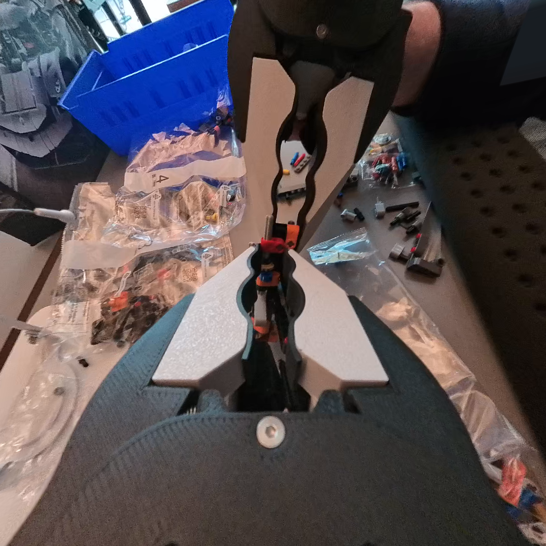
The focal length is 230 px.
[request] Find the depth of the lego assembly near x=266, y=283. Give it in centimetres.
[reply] 14.5
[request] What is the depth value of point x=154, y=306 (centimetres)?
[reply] 24.6
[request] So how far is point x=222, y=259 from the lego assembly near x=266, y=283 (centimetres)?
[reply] 13.6
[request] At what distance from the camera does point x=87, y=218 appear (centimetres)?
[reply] 31.0
